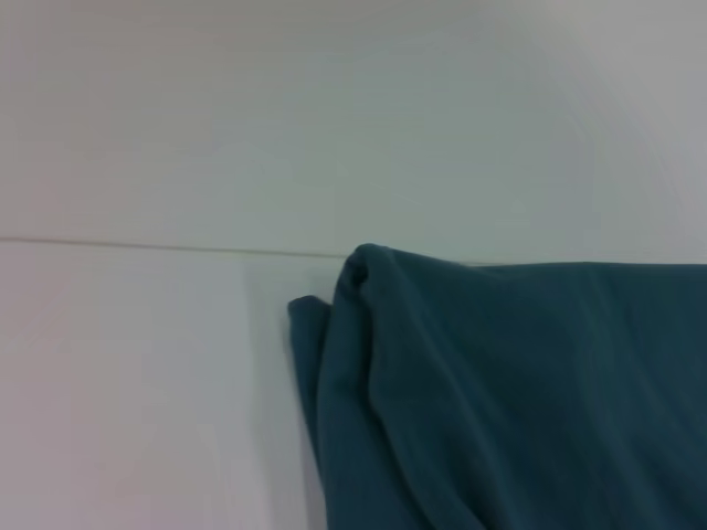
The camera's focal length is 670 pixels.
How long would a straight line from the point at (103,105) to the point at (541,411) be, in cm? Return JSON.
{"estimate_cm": 27.0}
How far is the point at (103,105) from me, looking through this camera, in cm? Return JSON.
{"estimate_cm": 36.4}
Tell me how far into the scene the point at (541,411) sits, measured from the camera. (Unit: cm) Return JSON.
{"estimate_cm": 26.9}
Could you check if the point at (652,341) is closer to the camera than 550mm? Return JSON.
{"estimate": true}
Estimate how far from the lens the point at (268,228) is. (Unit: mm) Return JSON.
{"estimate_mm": 325}
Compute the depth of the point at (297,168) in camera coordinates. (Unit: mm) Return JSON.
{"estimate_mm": 366}
